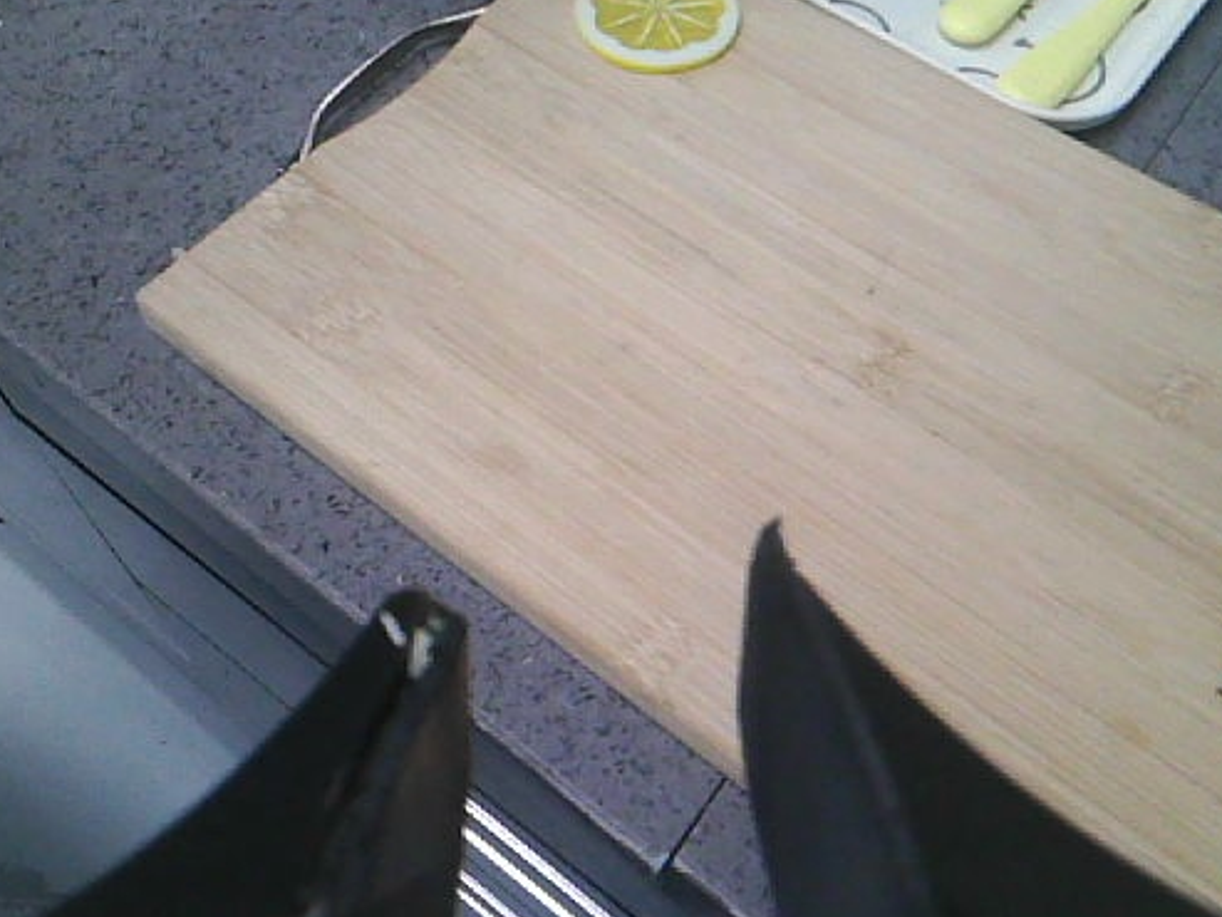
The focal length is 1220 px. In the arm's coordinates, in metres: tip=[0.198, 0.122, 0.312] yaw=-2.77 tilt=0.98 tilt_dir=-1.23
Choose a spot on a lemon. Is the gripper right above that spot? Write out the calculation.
Lemon: at (658, 13)
Spot straight below the gripper: below the picture
Offset right in the picture: about 0.033 m
Offset up in the picture: about 0.303 m
Picture right, in the arm's axes = (cos(yaw), sin(yaw)) = (cos(-2.77), sin(-2.77)) = (-0.932, -0.363)
Picture up, in the arm's axes = (-sin(yaw), cos(yaw)) = (0.363, -0.932)
Move = offset right * picture right + offset up * picture up = 0.033 * (-0.932, -0.363) + 0.303 * (0.363, -0.932) = (0.079, -0.294) m
Goal = tip + move = (0.198, 0.122) + (0.079, -0.294) = (0.277, -0.172) m
Distance to move = sqrt(0.079^2 + (-0.294)^2) = 0.304 m
Lined up (within 0.02 m)? 0.304 >= 0.02, so no
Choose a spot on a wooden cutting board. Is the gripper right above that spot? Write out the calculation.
Wooden cutting board: at (601, 318)
Spot straight below the gripper: below the picture
Offset right in the picture: about 0.010 m
Offset up in the picture: about 0.175 m
Picture right, in the arm's axes = (cos(yaw), sin(yaw)) = (cos(-2.77), sin(-2.77)) = (-0.932, -0.363)
Picture up, in the arm's axes = (-sin(yaw), cos(yaw)) = (0.363, -0.932)
Move = offset right * picture right + offset up * picture up = 0.010 * (-0.932, -0.363) + 0.175 * (0.363, -0.932) = (0.054, -0.167) m
Goal = tip + move = (0.198, 0.122) + (0.054, -0.167) = (0.252, -0.045) m
Distance to move = sqrt(0.054^2 + (-0.167)^2) = 0.176 m
Lined up (within 0.02 m)? 0.176 >= 0.02, so no
